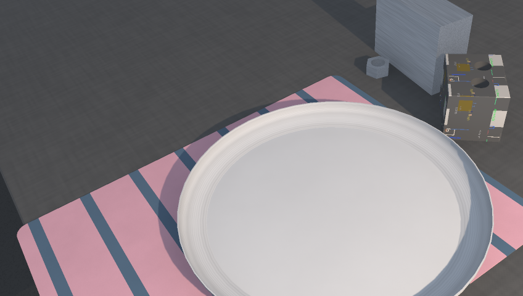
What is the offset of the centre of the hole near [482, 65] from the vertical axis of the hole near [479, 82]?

~0.03 meters

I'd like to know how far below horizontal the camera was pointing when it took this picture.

~42 degrees

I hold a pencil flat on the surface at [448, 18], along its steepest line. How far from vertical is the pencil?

~90 degrees

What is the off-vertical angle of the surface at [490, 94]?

~88 degrees

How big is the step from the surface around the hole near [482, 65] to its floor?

~0.01 meters

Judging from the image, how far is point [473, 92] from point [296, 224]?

~0.21 meters

